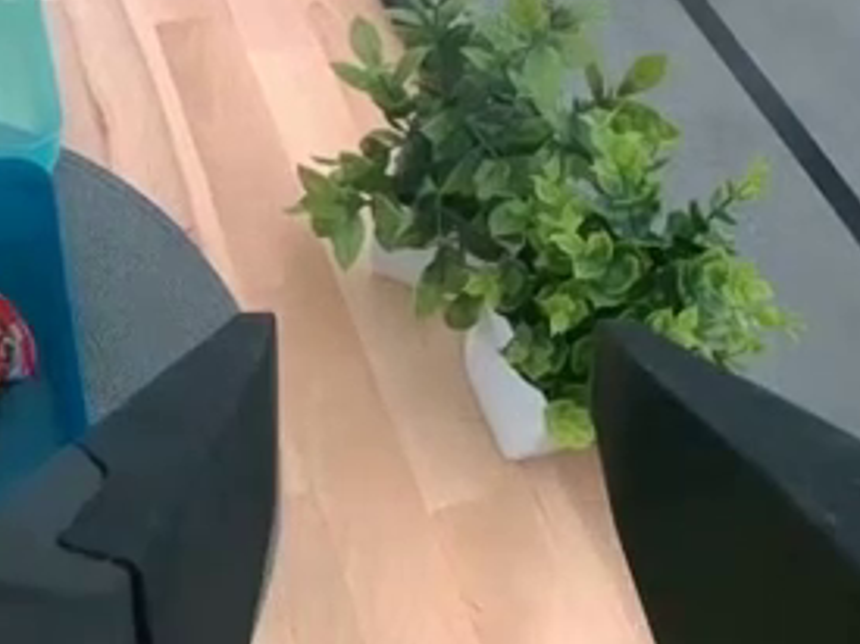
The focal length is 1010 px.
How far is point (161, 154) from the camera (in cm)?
53.4
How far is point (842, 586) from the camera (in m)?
0.06
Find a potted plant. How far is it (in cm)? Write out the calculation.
Pixel: (539, 229)
Edge pixels: (416, 312), (656, 102)
Size in the image = √((656 - 416)² + (312 - 102)²) = 319 px
Actual size ≈ 13.8 cm
Distance = focal length × actual size / size in the image = 1010 × 13.8 / 319 = 43.7 cm
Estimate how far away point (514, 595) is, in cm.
43.5
